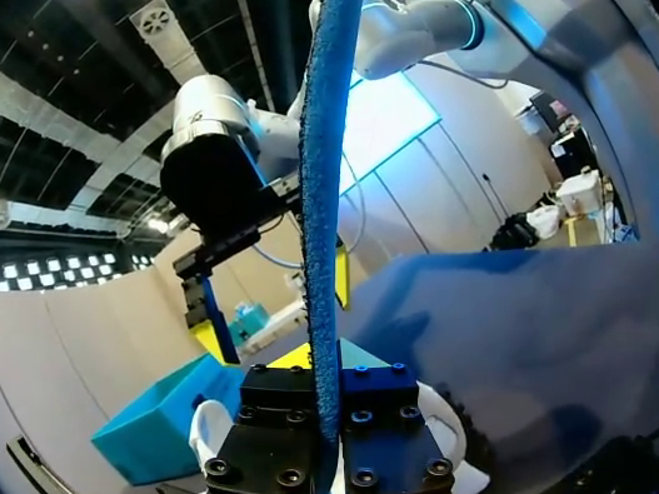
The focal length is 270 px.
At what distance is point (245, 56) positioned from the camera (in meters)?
4.124

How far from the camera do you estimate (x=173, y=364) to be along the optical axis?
79.88 inches

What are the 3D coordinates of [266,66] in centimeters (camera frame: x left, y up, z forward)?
(133.8, 381.2, 456.4)

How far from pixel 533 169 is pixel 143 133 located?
6.244m

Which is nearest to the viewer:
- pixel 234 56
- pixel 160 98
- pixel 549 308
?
pixel 549 308

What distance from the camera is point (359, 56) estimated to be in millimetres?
312

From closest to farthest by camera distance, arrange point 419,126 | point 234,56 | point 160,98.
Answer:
point 419,126, point 160,98, point 234,56

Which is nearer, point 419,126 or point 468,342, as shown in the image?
point 468,342

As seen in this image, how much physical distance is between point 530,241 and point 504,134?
1.126 m

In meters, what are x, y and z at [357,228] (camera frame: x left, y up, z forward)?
(-0.220, 0.150, 2.113)

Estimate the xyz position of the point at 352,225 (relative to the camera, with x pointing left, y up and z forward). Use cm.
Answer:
(-18.0, 17.0, 211.2)

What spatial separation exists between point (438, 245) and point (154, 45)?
4.920 metres

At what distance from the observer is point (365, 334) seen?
528 mm

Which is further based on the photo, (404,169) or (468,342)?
(404,169)

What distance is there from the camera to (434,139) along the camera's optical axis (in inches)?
83.07

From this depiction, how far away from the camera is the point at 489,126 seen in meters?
2.034

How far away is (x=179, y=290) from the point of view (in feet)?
7.921

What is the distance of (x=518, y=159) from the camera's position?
2.033 meters

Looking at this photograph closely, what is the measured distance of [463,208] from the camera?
210.3cm

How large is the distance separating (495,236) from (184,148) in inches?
96.08

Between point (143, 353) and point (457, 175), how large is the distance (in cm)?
326.0

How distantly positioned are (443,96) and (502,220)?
129.4 centimetres

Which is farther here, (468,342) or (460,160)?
(460,160)
